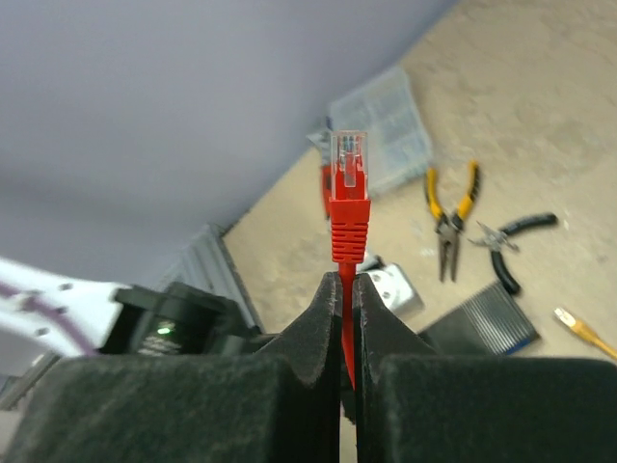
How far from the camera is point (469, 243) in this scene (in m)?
0.49

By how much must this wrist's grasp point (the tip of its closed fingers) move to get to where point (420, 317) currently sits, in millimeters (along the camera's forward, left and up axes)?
(335, -119, -74)

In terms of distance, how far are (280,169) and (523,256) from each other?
0.49 m

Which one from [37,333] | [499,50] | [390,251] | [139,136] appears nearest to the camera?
[37,333]

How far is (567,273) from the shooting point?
404 mm

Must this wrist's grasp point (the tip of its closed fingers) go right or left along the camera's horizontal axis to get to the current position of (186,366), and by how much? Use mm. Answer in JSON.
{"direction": "left", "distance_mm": 24}

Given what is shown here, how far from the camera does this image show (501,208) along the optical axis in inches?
18.89

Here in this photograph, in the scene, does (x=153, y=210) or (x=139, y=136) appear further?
(x=153, y=210)

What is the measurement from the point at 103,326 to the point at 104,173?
42.9cm

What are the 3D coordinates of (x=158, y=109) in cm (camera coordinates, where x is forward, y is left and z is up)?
(65.6, 22.3, 18.3)

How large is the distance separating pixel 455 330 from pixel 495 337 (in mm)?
41

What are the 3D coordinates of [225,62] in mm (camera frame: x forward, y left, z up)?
(656, 125, 258)

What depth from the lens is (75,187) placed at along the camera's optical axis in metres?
0.68

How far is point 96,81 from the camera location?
60.2cm

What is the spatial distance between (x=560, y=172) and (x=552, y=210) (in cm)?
5.1

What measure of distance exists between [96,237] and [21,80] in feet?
0.87

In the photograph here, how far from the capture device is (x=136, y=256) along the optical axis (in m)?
0.80

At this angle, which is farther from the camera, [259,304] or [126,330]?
[259,304]

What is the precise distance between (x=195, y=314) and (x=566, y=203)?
399 millimetres

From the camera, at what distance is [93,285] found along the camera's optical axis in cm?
32.9

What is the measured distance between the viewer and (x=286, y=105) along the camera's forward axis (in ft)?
2.42

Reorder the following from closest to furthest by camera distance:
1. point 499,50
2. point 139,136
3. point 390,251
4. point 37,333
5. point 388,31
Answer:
1. point 37,333
2. point 390,251
3. point 499,50
4. point 139,136
5. point 388,31

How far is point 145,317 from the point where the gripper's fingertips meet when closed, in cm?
22.7

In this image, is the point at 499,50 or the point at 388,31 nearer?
the point at 499,50

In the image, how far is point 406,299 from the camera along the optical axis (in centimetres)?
30.7

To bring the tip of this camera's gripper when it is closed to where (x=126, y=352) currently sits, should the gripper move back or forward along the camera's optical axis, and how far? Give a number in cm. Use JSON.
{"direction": "forward", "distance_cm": 17.2}

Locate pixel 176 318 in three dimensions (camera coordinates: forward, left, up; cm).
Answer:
(32.5, 9.8, -6.6)
